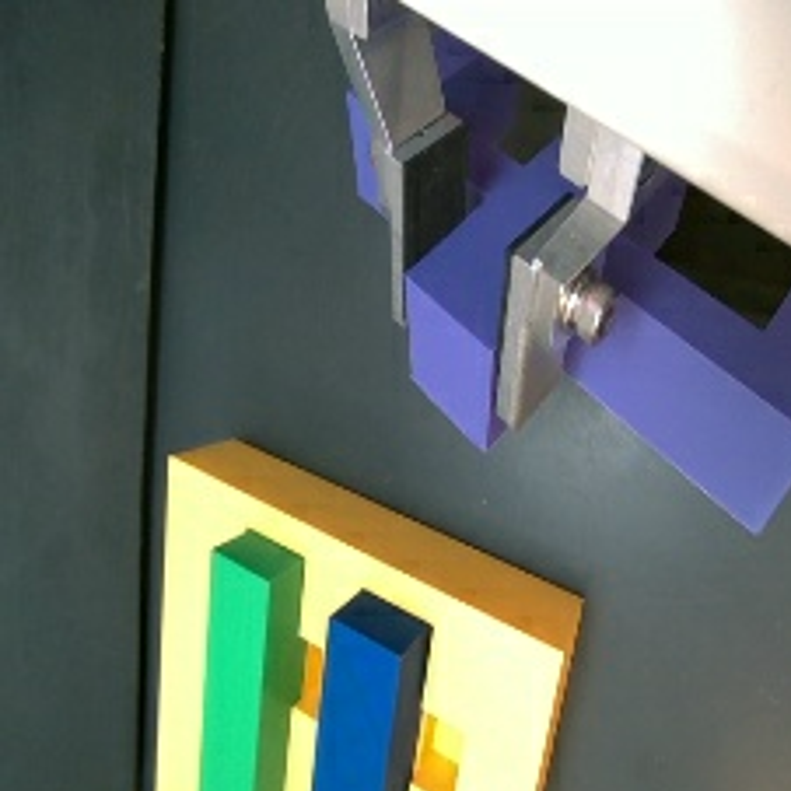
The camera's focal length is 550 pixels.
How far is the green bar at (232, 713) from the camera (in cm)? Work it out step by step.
Physical size ~ 4.3 cm
Edges: (203, 712), (287, 717)
Size in pixels = sqrt((287 - 203)**2 + (717 - 712)**2) = 84 px
Depth = focal length * physical size / size in pixels = 550 * 4.3 / 84 = 28.2 cm
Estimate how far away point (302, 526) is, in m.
0.278
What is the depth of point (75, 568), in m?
0.383
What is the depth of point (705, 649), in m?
0.257
